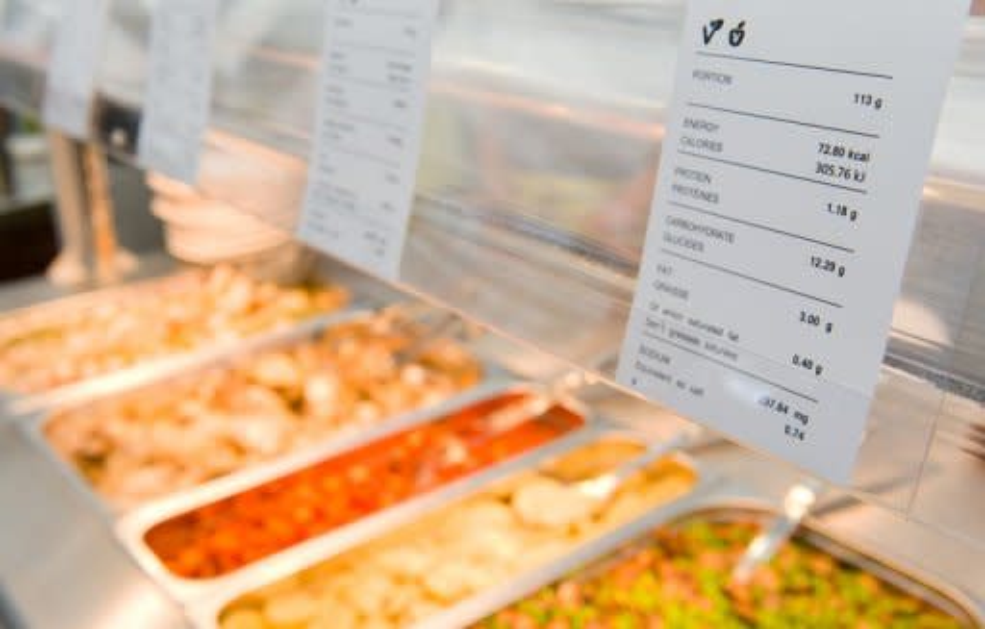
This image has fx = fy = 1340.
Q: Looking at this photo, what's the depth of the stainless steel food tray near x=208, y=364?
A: That's 1298 mm.
